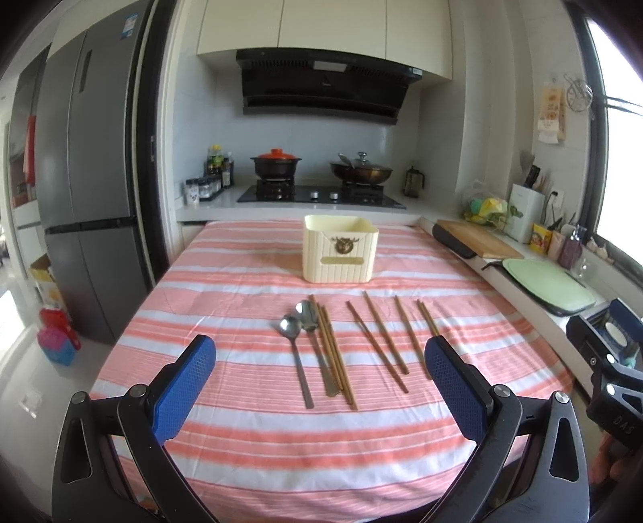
Please report the distance between the lens and the surface at 256,121. Roughly is fine.
123 centimetres
Please report the distance between the lens and the surface at 517,202. Roughly is fine.
83 centimetres
Please report the distance between the lens and the surface at 122,311. Roughly is fine.
98 centimetres
Please report the distance between the lens and the surface at 507,185. Roughly is fine.
86 centimetres
Please report the distance between the lens and the surface at 249,208. Roughly is fine.
90 centimetres
